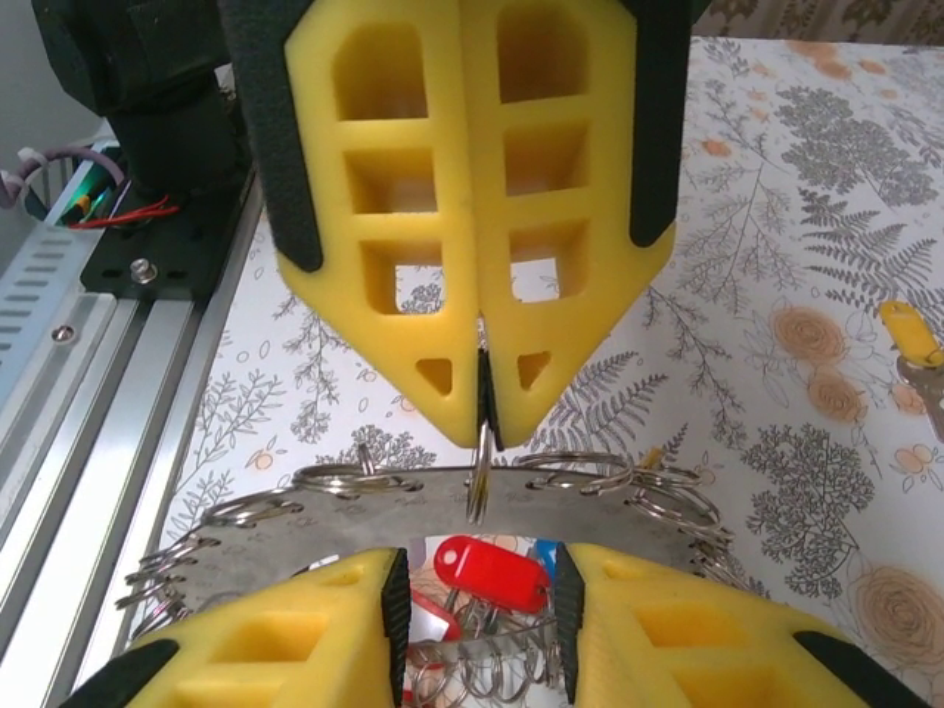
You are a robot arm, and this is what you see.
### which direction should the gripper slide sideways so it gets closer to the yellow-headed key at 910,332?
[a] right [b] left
[a]

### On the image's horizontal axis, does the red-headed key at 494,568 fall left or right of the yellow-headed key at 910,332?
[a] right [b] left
[b]

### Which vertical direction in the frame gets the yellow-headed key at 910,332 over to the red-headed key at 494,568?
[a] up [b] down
[b]

